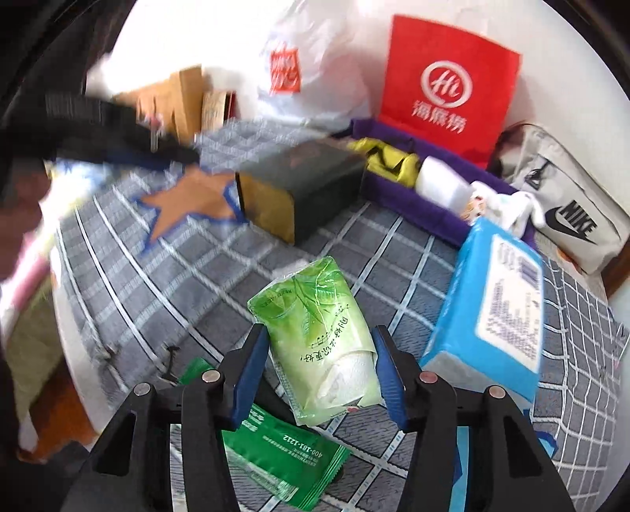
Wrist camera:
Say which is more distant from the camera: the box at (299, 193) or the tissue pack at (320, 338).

box

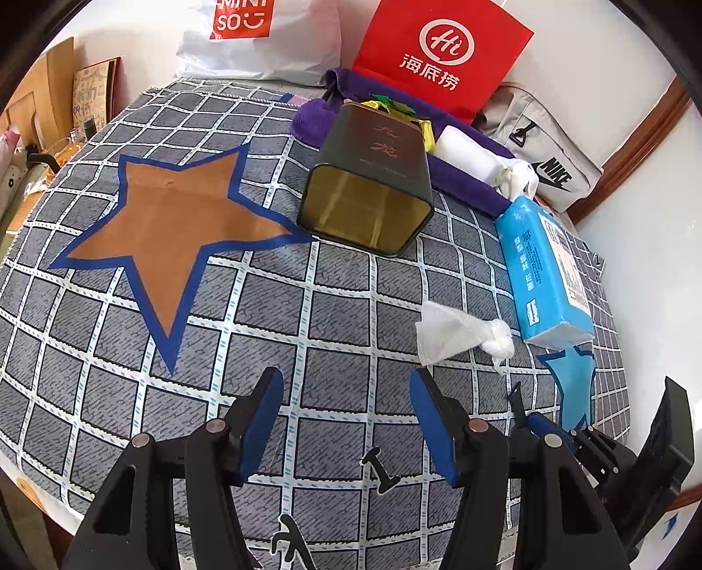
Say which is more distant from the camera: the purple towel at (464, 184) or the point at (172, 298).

purple towel at (464, 184)

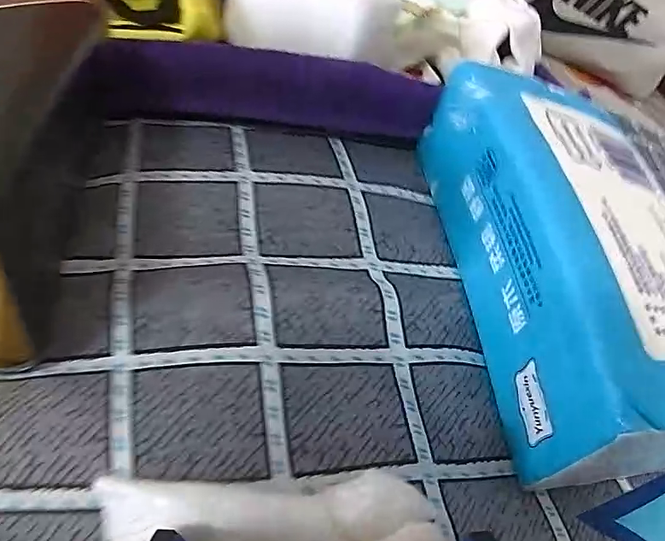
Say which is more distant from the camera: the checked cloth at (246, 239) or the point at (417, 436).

checked cloth at (246, 239)

